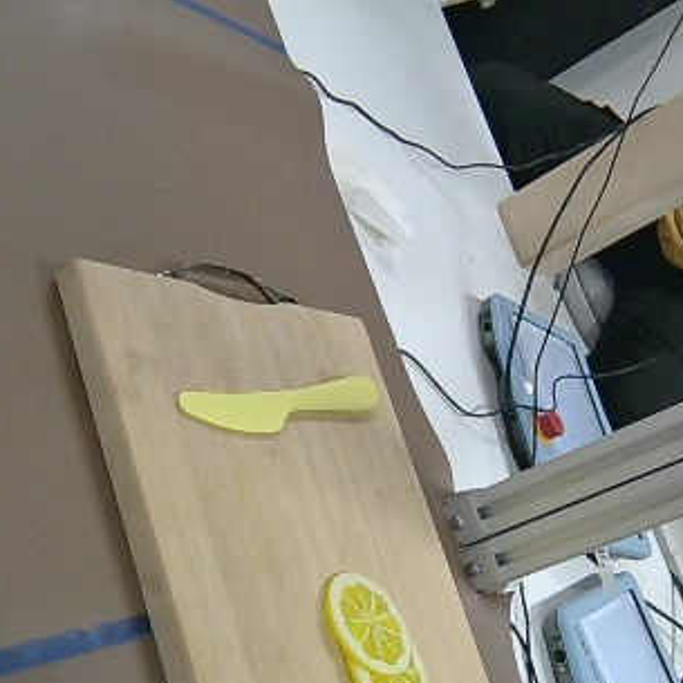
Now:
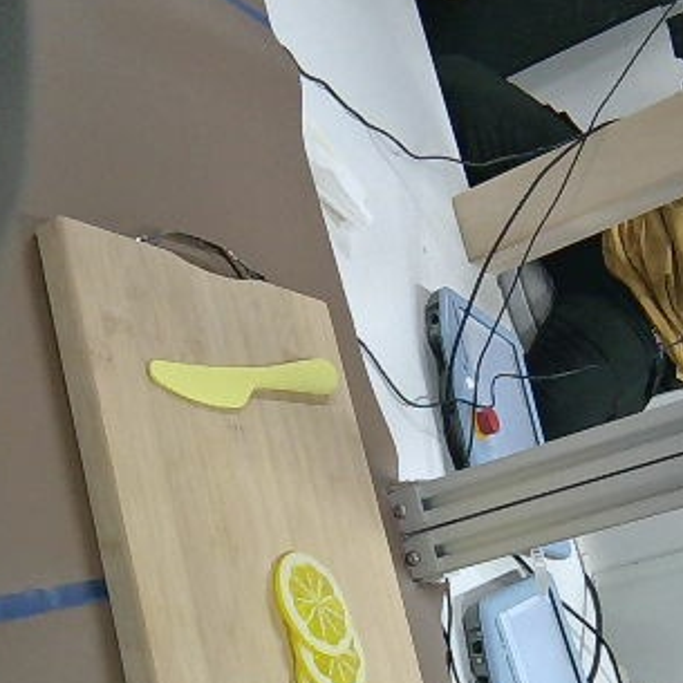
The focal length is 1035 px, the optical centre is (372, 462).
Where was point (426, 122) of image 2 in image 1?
[464, 131]
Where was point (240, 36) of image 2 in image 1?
[256, 66]
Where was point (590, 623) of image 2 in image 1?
[680, 622]
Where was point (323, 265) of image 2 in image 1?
[357, 283]
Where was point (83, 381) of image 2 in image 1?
[111, 419]
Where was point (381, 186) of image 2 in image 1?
[421, 200]
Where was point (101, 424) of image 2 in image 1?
[131, 459]
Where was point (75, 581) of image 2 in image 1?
[116, 619]
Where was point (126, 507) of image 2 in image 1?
[162, 540]
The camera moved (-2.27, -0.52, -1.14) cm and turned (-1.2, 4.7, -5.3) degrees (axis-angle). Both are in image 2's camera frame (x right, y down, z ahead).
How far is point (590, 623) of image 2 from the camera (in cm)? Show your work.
Match in image 1: (680, 622)
Lens distortion: small
Without the rotation = (680, 622) rotated by (1.2, -4.7, 5.3) degrees = (574, 620)
Shift in x = 574 - 590 = -16 px
Pixels from centre = 574 - 372 = 202 px
Depth = (focal length * move right - pixels from centre * move ahead) / shift = (1035 * (-2.27) - 202 * (-1.14)) / (-16) = (-2349.45 - (-230.28)) / (-16) = -2119.17 / (-16) = 132.4 cm
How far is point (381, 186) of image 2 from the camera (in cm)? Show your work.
Match in image 1: (421, 200)
Lens distortion: small
Without the rotation = (421, 200) rotated by (1.2, -4.7, 5.3) degrees = (361, 179)
Shift in x = 361 - 381 = -20 px
Pixels from centre = 361 - 372 = -11 px
Depth = (focal length * move right - pixels from centre * move ahead) / shift = (1035 * (-2.27) - (-11) * (-1.14)) / (-20) = (-2349.45 - 12.54) / (-20) = -2361.99 / (-20) = 118.1 cm
